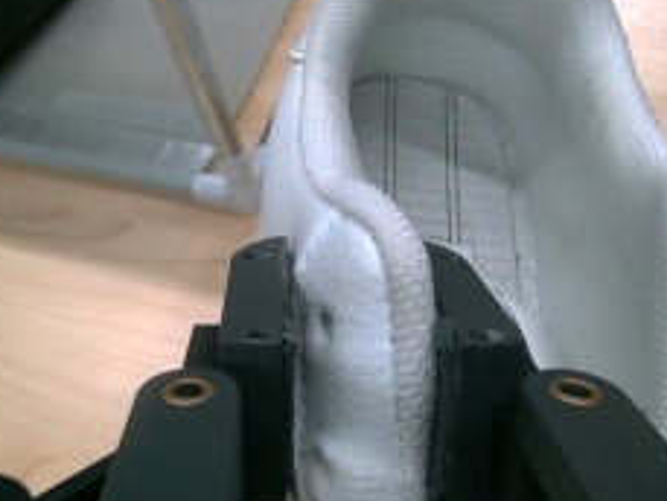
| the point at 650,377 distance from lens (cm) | 11.0 |
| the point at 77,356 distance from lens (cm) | 23.6 |
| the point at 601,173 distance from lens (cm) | 13.5 |
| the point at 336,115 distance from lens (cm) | 11.4 |
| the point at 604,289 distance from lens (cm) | 13.7 |
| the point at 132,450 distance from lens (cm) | 6.0 |
